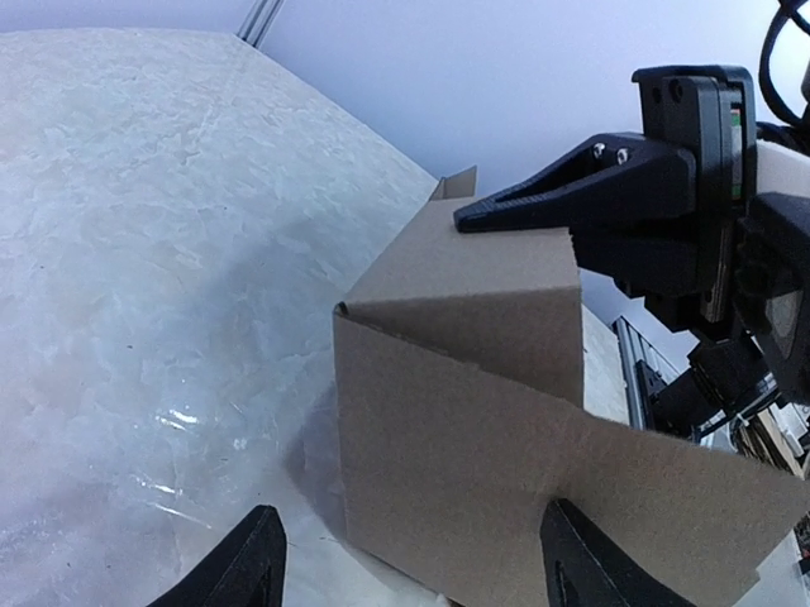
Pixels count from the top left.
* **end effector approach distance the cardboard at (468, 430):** 0.021 meters
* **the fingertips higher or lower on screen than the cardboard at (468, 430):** lower
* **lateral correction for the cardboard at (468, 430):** right
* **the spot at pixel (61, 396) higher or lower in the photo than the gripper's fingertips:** higher
